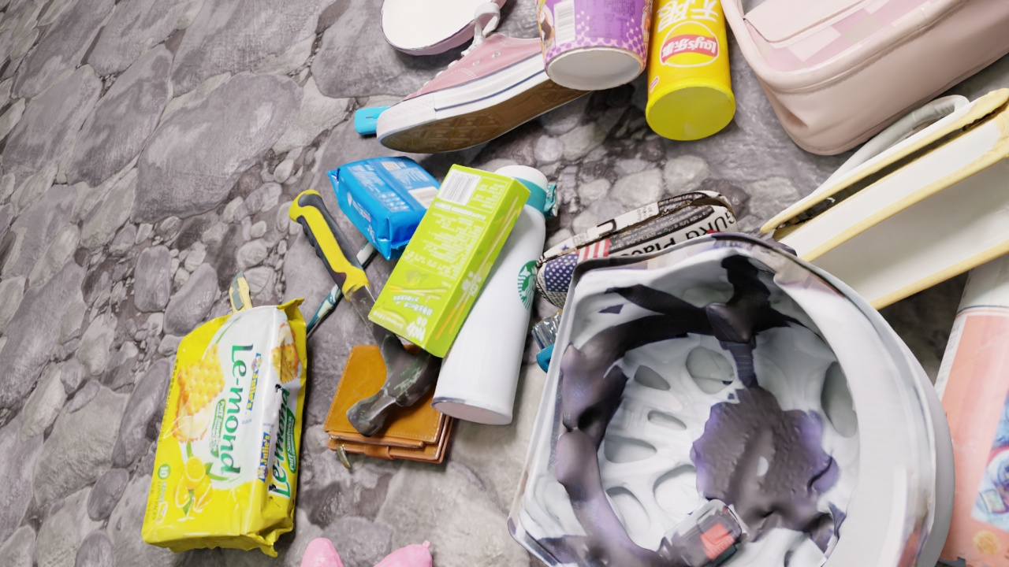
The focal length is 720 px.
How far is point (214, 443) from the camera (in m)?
0.679
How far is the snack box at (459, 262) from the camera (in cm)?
60.6
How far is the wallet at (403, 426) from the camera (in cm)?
64.9
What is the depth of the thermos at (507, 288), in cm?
62.2
